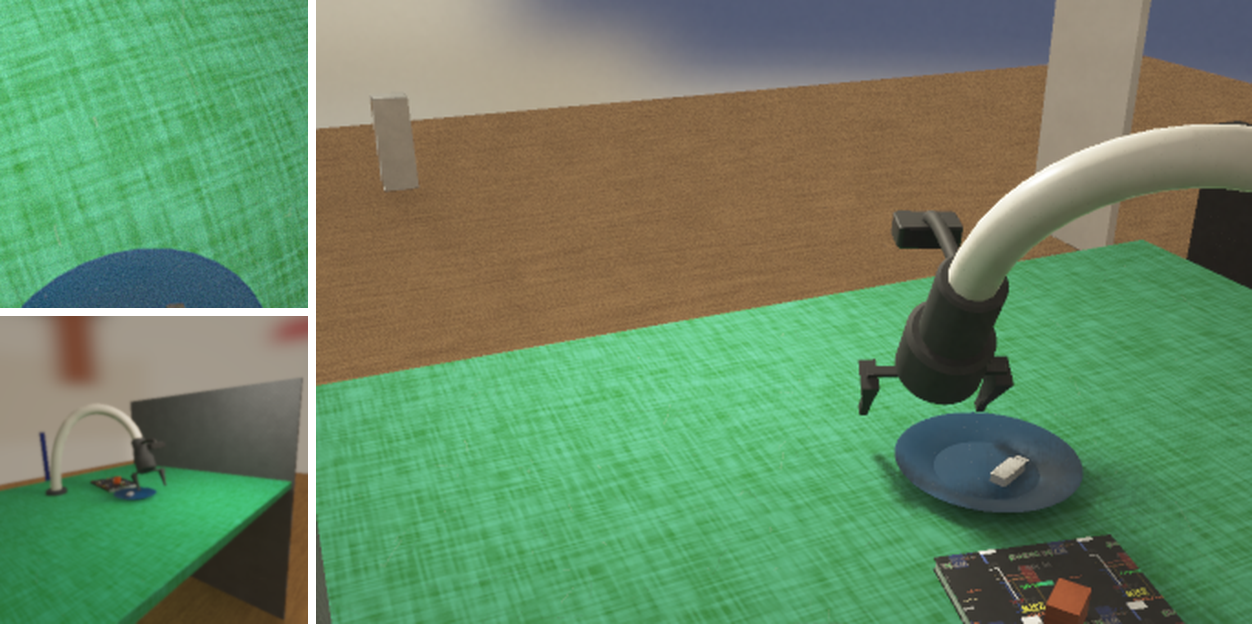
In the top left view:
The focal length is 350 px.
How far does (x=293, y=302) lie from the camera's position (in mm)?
216

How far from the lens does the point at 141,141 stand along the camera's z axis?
0.669 feet

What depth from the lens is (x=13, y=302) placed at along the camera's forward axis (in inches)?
6.58

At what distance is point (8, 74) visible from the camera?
0.189m

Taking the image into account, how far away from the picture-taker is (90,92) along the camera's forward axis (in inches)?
7.91

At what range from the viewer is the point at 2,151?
0.592 feet

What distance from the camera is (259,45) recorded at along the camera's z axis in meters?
0.243

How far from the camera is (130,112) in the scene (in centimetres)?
20.5

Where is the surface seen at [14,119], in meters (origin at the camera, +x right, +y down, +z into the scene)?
(-0.078, -0.020, 0.186)

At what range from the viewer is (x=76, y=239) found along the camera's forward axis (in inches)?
7.22
